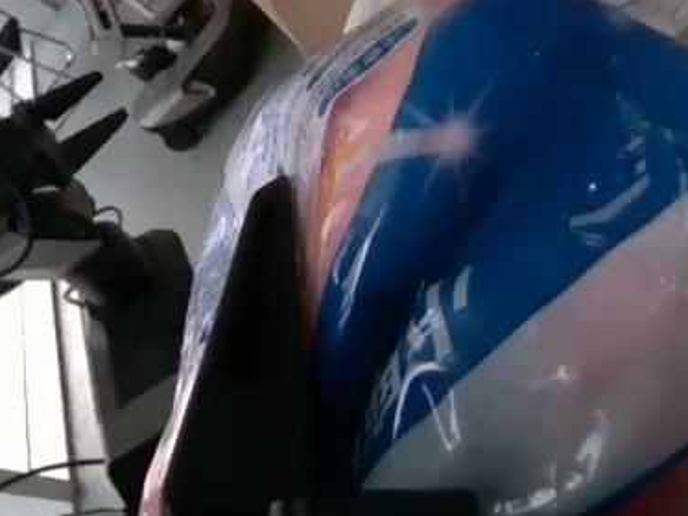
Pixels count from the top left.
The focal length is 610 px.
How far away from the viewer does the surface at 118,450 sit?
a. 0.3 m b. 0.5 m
b. 0.5 m
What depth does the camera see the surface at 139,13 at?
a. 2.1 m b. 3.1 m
a. 2.1 m
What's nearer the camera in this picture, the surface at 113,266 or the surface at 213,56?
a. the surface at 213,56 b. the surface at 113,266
b. the surface at 113,266
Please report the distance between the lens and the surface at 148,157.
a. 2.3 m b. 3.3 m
a. 2.3 m
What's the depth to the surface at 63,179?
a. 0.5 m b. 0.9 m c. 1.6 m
a. 0.5 m
